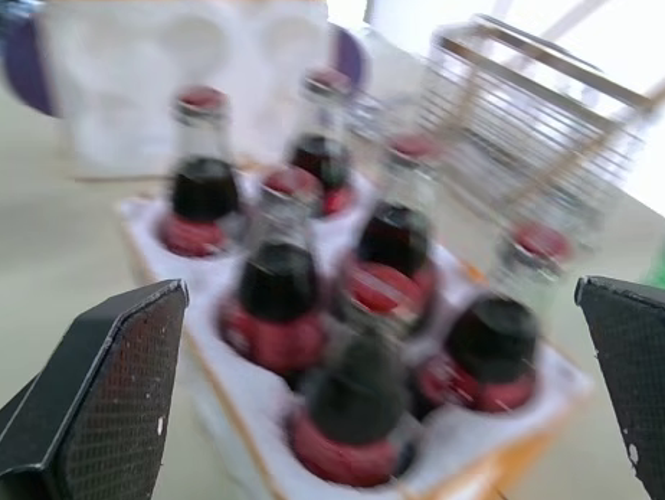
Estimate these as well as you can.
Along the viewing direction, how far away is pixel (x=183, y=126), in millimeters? ~310 mm
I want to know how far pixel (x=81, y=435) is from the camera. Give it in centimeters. ~5.9 cm
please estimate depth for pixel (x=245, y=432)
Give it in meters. ~0.249 m
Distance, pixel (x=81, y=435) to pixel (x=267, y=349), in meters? ~0.228 m
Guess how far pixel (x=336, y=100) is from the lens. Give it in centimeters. ~35.0 cm
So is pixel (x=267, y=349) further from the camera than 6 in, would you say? Yep
